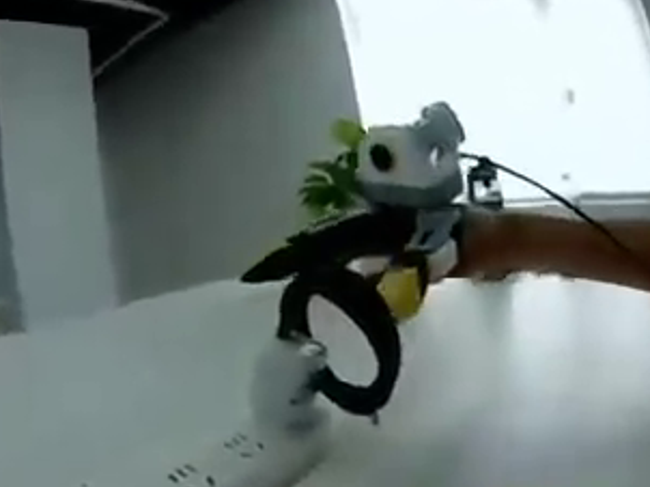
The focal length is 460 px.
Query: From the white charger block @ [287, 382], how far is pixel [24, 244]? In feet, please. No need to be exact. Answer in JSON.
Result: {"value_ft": 9}
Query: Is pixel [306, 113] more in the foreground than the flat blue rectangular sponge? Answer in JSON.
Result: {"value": null}
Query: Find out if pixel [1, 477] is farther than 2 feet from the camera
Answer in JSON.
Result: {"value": false}
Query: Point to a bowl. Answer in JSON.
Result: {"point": null}
